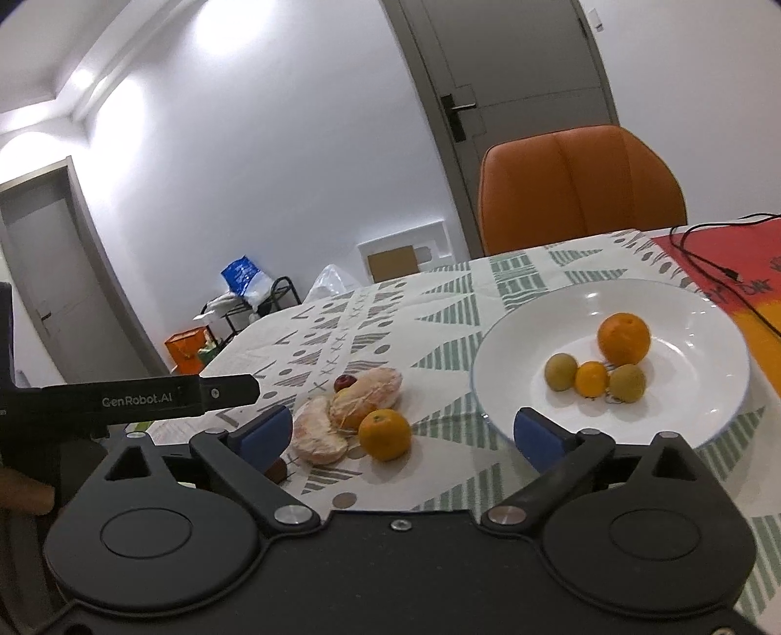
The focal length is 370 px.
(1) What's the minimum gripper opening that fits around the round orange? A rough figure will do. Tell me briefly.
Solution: The round orange: about 4 cm.
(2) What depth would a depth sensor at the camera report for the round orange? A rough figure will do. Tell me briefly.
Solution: Close to 25 cm.
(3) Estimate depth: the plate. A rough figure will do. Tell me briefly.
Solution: Maybe 23 cm.
